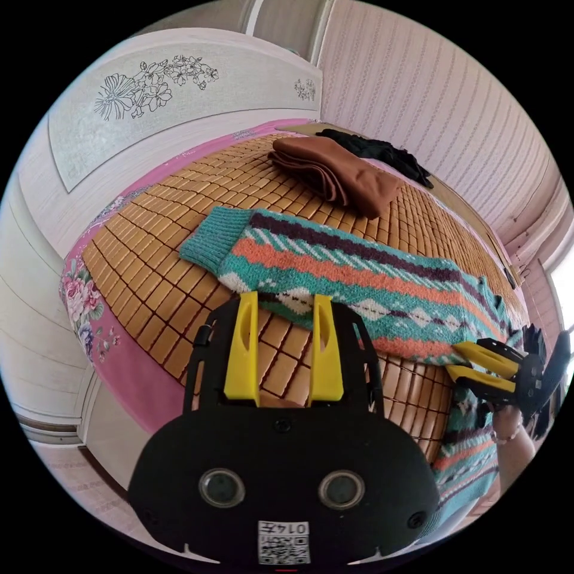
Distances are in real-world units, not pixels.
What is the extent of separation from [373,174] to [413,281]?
26.5 cm

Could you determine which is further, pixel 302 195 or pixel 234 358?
pixel 302 195

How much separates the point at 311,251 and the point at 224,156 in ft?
1.403

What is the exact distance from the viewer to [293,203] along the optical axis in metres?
0.288

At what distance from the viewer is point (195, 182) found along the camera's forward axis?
0.290 metres

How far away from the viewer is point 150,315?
15.9 cm

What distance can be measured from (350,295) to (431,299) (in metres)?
0.154

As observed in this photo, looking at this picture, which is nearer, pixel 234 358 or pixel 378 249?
pixel 234 358

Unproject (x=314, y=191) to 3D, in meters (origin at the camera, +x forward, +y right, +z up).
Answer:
(0.309, 0.052, 0.209)

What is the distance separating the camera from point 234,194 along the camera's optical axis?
0.279 meters

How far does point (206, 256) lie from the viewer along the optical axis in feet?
0.648

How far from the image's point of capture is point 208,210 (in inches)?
9.87

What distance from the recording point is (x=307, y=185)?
0.316 meters

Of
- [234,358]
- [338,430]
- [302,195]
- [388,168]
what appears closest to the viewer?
[338,430]

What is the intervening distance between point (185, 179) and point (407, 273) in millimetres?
499

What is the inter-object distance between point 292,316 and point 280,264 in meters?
0.064

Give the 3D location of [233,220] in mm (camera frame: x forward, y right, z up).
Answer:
(229, -83, 107)

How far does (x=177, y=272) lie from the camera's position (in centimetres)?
19.0

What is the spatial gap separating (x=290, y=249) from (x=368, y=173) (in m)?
0.288

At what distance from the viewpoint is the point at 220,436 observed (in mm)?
40

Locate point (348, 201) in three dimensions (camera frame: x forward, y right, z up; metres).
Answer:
(0.281, 0.111, 0.175)

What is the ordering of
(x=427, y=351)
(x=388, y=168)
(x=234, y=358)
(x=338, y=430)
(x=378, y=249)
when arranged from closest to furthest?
(x=338, y=430), (x=234, y=358), (x=427, y=351), (x=378, y=249), (x=388, y=168)

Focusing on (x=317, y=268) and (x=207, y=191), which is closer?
(x=317, y=268)
